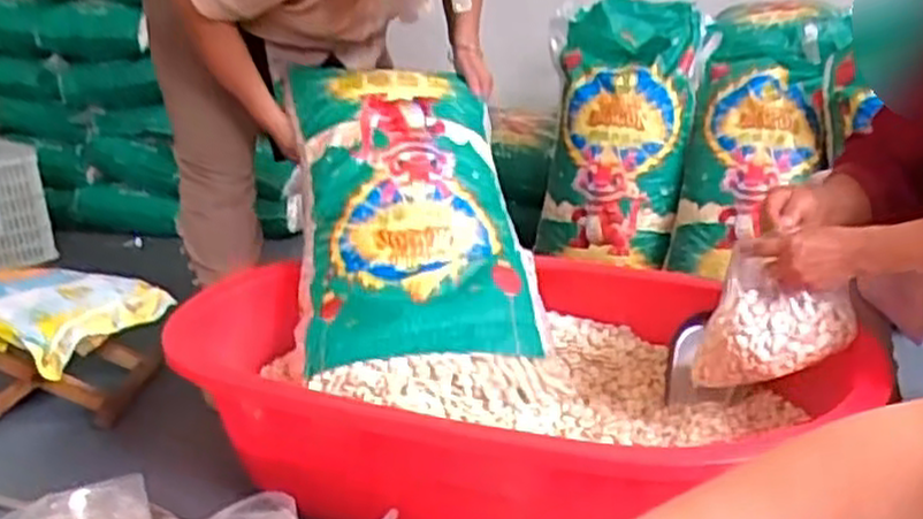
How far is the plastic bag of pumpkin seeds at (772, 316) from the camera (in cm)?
105.7
